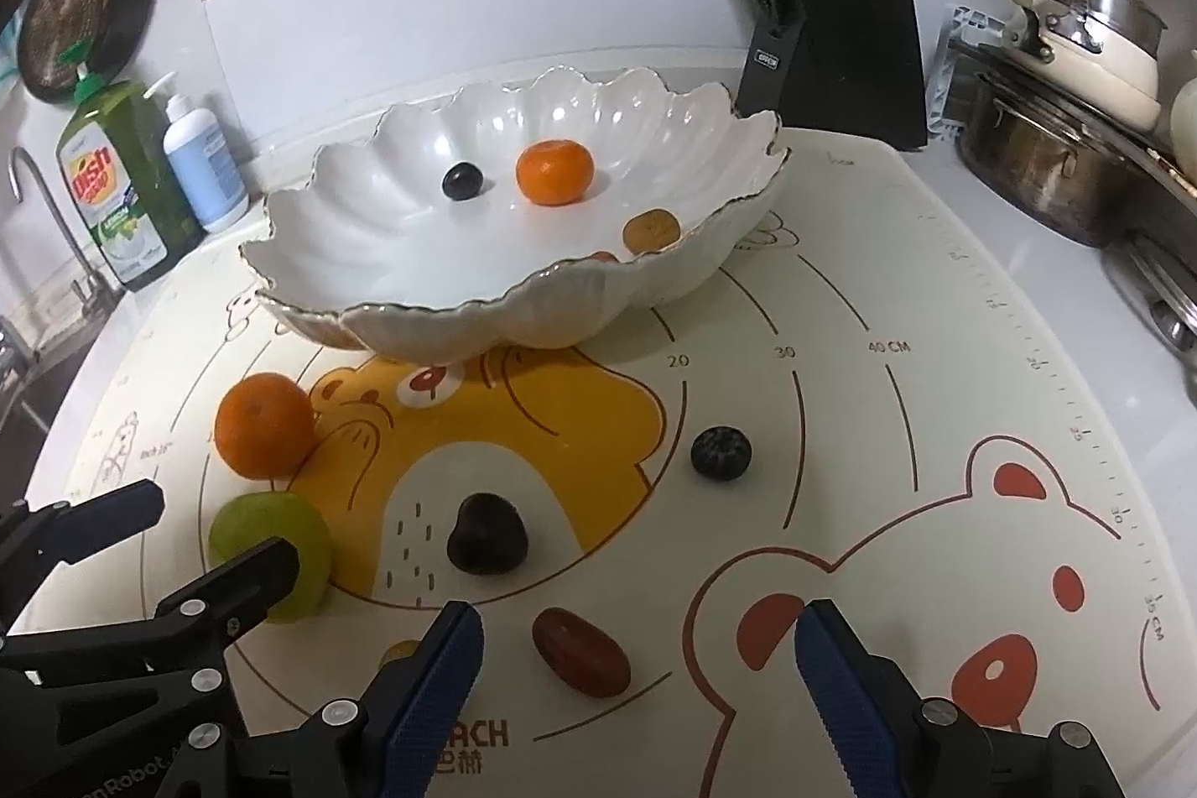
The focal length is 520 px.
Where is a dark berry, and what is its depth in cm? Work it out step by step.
Position in the image: (721, 453)
Endpoints: (690, 453), (751, 453)
Span in the image = 751 − 690 = 61 px
True span ≈ 2.1 cm
Depth = focal length × true span / span in the image = 520 × 2.1 / 61 = 17.9 cm
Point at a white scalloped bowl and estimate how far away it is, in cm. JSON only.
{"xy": [367, 260], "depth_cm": 25.6}
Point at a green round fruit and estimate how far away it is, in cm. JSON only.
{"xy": [246, 521], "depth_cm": 13.2}
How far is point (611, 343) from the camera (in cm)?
22.6
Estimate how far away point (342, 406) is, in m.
0.212
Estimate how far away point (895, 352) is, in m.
0.223
